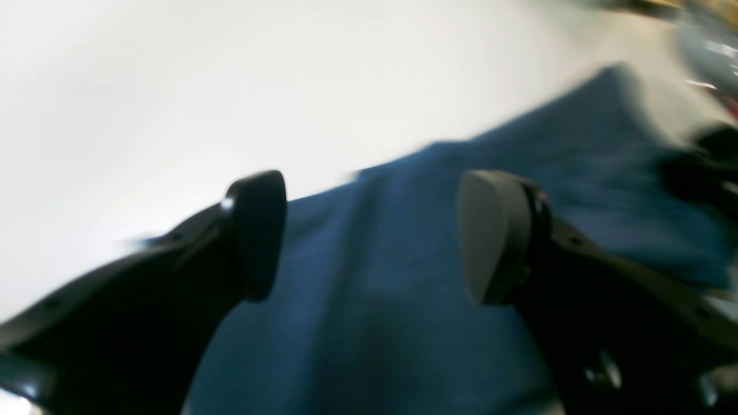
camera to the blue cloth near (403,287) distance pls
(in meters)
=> About 0.213 m
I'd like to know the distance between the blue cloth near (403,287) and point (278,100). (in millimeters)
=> About 198 mm
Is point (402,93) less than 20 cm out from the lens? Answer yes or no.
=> No
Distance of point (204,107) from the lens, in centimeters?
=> About 26.3 cm
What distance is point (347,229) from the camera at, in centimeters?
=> About 22.8 cm
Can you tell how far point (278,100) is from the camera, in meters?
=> About 0.282 m
